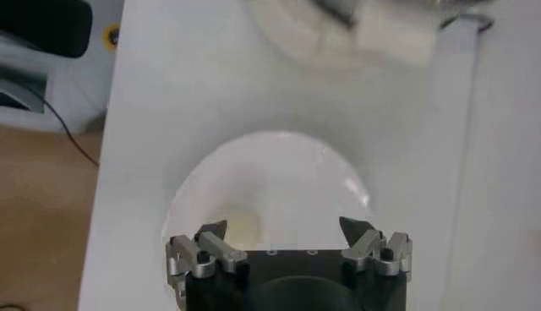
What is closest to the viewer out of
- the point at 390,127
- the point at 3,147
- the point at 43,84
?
the point at 390,127

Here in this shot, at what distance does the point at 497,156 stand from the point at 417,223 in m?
0.173

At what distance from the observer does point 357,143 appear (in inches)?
17.72

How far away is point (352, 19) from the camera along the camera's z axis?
25.5 centimetres

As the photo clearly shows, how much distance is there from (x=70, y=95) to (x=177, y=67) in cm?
61.3

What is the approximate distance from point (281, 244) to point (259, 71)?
258mm

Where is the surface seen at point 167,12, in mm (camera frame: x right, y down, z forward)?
(-142, -201, 374)

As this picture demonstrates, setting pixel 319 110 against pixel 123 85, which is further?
pixel 319 110

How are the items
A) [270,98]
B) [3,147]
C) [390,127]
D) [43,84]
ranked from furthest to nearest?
[3,147] > [43,84] > [390,127] > [270,98]

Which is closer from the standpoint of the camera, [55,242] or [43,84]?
[43,84]

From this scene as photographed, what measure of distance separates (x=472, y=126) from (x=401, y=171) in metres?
0.173

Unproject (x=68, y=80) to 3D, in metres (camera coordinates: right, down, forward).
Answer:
(-0.581, -0.227, 0.782)

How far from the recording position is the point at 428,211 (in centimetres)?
48.9

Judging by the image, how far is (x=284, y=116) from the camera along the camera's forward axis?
1.370 ft

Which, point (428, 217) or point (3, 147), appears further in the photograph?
point (3, 147)

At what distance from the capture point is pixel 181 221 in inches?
14.57

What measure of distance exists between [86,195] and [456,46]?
1166 millimetres

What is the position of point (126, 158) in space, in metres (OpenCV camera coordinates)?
(-0.192, -0.003, 0.363)

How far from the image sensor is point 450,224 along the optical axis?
50.3 centimetres

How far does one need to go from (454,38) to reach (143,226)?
60.2 centimetres

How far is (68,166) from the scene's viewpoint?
974 millimetres

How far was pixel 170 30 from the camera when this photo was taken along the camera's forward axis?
375 mm

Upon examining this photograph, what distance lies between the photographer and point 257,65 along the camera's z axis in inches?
15.98
